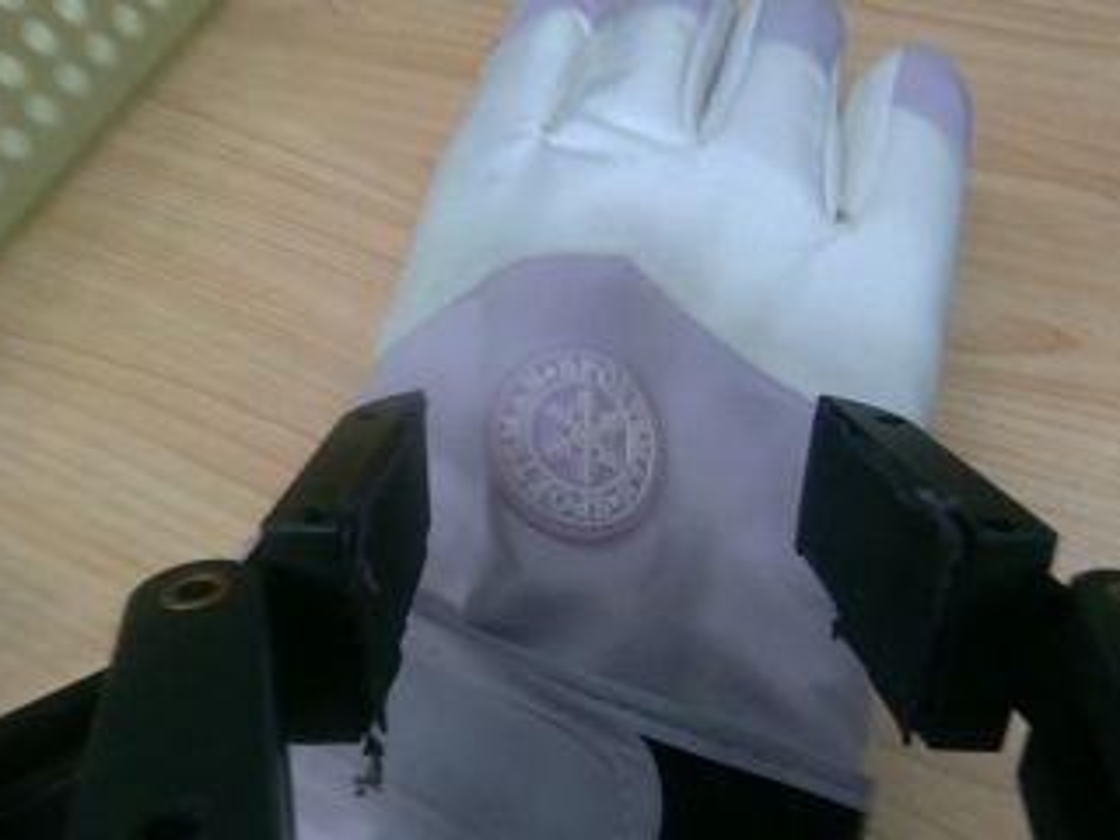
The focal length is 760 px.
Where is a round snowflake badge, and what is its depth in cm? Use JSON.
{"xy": [572, 439], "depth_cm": 11.6}
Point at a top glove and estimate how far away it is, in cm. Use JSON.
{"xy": [677, 264], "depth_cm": 13.0}
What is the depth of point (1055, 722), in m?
0.062
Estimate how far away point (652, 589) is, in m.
0.111
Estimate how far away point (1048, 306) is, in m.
0.197
